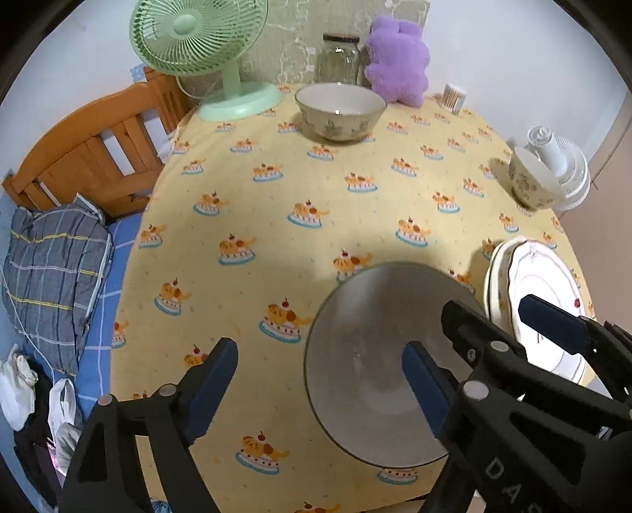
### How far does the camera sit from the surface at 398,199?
26.9 centimetres

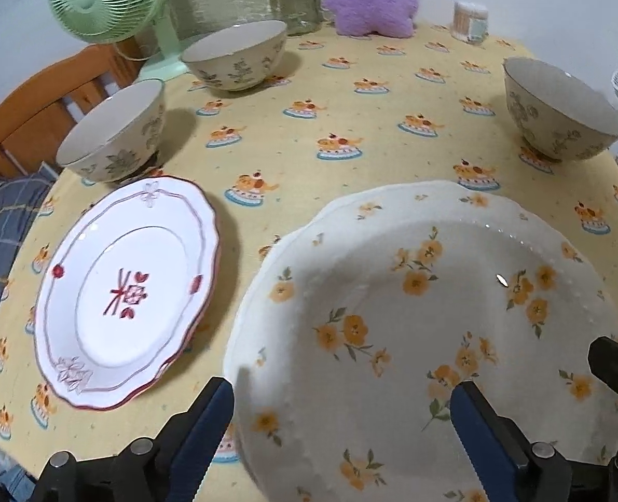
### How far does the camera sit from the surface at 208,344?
18.4 centimetres

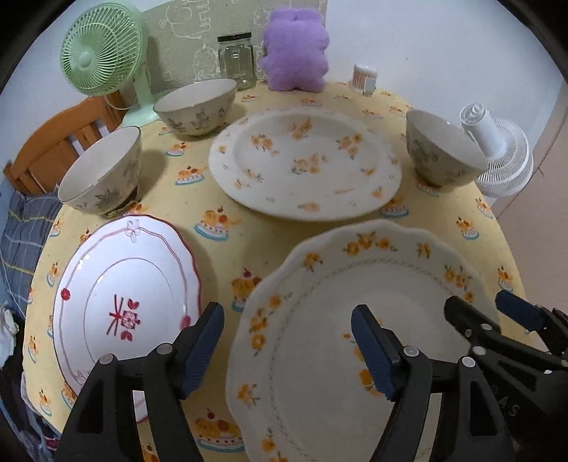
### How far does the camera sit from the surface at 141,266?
16.5 centimetres

